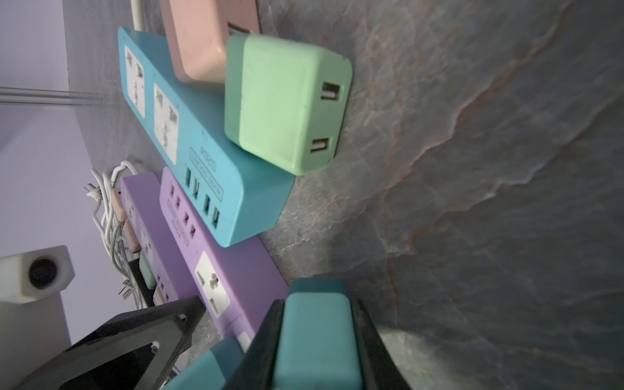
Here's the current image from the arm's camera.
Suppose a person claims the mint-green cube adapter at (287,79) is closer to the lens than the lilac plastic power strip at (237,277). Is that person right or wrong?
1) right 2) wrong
1)
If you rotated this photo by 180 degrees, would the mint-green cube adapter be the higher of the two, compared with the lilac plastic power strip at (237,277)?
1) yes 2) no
2)
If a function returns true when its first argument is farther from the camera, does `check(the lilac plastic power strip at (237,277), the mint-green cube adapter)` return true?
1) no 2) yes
2)
